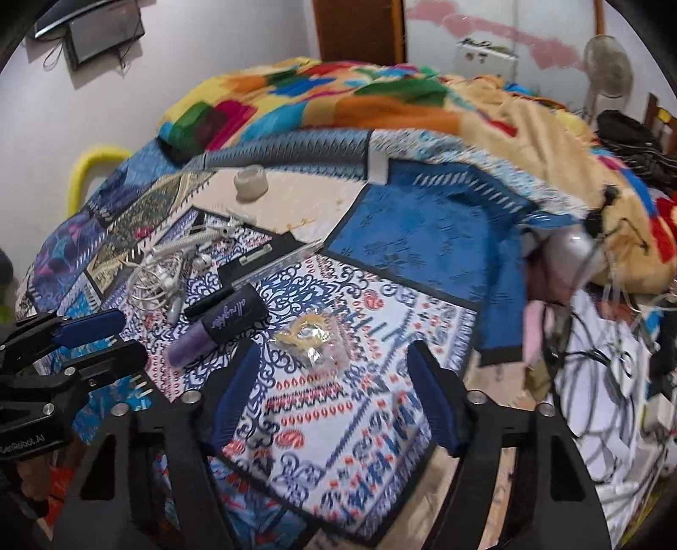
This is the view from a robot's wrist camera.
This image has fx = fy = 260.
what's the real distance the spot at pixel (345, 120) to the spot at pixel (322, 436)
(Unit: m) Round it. 0.36 metres
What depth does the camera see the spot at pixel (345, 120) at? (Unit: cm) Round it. 32 centimetres
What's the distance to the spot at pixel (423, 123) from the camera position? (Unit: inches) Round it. 11 inches
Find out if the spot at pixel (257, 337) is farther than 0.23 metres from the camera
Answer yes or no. no
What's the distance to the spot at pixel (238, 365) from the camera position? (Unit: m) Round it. 0.09 metres
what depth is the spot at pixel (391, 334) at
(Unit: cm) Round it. 16 centimetres
